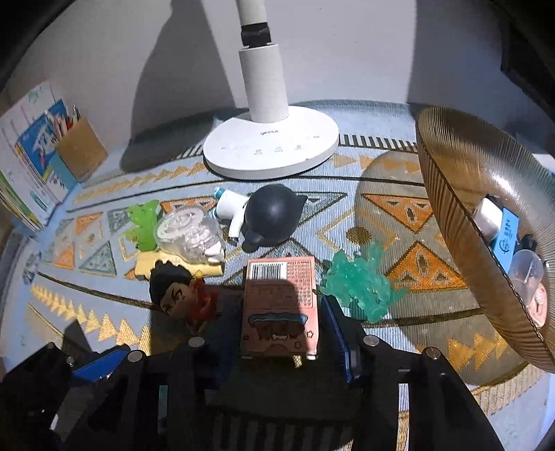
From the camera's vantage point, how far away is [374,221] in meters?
0.154

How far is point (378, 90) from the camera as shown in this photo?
22.6 cm

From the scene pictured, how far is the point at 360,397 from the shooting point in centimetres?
9.1

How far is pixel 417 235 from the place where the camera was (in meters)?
0.142

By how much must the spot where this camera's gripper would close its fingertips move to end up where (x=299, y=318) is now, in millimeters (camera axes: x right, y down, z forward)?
(9, 0, -27)

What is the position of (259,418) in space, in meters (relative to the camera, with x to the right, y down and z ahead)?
(-0.011, 0.097, 0.090)

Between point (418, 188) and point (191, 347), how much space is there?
0.709 feet

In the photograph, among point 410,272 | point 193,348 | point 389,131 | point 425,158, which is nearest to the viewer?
point 193,348

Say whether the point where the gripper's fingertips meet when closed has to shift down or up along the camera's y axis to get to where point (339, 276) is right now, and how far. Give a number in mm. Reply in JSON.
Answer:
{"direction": "up", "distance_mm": 19}

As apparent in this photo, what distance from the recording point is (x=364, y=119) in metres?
0.243

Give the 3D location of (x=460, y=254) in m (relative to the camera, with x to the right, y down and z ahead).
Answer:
(0.091, 0.004, 0.079)

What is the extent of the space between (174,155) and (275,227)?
0.218 m

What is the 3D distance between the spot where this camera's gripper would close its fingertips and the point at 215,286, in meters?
0.047

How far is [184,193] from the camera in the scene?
0.199 meters

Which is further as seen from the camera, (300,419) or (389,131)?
(389,131)

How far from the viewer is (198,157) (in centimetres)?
23.5

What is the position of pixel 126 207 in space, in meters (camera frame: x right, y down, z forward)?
(-0.184, -0.046, 0.206)

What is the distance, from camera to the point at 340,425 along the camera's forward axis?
3.27 inches

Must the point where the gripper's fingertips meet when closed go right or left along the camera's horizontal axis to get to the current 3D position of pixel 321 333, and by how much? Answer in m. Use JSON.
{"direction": "right", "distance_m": 0.020}

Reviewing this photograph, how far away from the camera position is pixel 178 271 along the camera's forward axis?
4.64 inches

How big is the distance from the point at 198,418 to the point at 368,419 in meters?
0.048

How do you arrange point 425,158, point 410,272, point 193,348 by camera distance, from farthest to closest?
1. point 410,272
2. point 425,158
3. point 193,348

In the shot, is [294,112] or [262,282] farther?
[294,112]

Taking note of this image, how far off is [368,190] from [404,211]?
37mm

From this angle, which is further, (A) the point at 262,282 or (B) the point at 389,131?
(B) the point at 389,131

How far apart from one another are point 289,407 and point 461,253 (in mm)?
121

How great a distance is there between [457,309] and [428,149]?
4.24 inches
